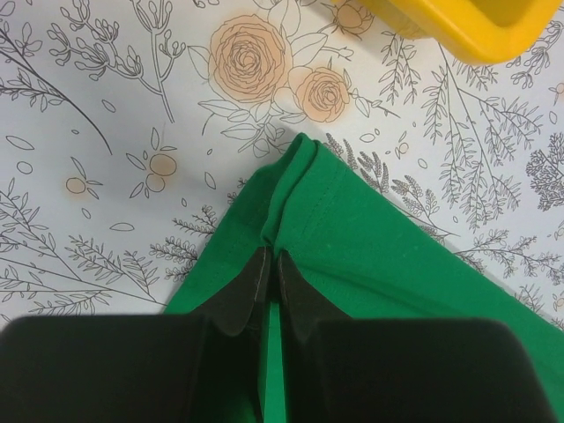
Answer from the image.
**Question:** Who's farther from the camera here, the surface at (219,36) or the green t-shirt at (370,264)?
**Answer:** The green t-shirt at (370,264)

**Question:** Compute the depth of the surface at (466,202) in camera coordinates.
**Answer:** 216mm

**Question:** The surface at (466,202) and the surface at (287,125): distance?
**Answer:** 126mm

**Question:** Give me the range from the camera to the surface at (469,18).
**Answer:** 116mm

